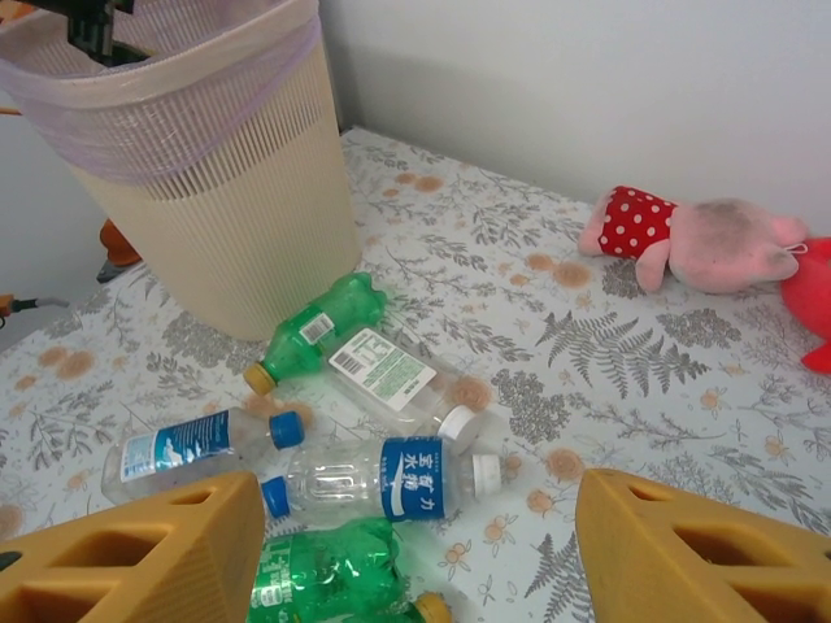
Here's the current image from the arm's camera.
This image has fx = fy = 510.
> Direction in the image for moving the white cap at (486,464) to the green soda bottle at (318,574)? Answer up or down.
Down
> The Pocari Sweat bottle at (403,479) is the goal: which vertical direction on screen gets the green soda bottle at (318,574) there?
Up
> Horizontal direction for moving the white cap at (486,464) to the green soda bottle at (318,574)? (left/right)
Left
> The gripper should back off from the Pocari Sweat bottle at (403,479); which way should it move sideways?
Right
